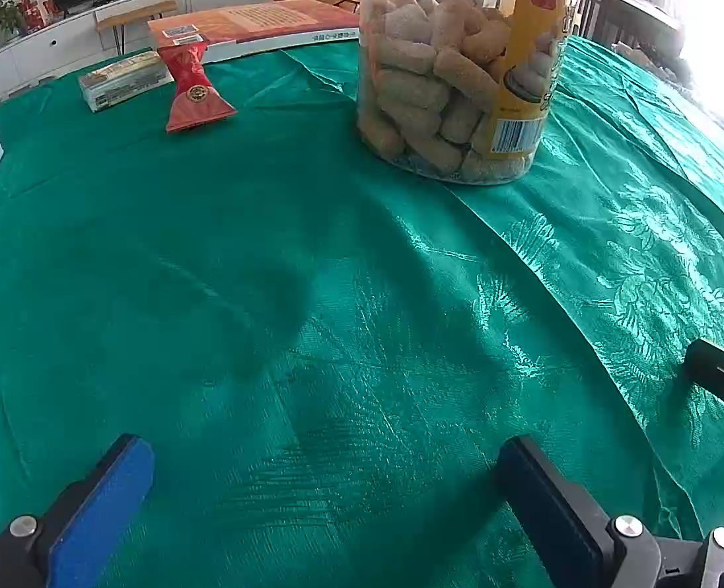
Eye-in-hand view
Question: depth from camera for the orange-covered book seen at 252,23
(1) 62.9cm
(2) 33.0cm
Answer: (2)

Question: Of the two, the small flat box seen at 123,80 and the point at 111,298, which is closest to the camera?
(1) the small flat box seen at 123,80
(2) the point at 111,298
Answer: (2)

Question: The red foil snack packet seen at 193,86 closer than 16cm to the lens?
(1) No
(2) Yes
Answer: (1)

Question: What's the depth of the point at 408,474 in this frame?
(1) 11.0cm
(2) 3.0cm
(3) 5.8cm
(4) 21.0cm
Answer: (1)

